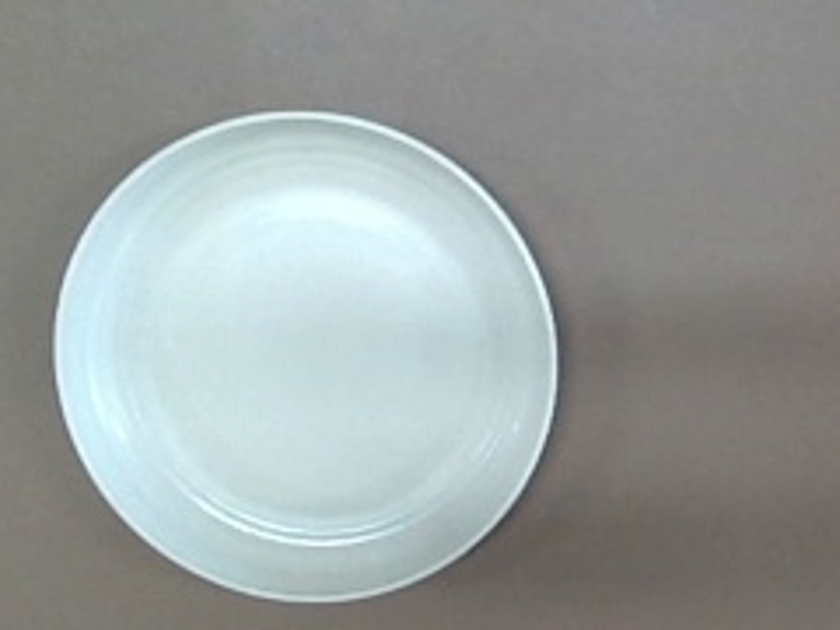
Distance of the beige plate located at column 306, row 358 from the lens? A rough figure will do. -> Maybe 56 centimeters.
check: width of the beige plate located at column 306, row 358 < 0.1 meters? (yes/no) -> no
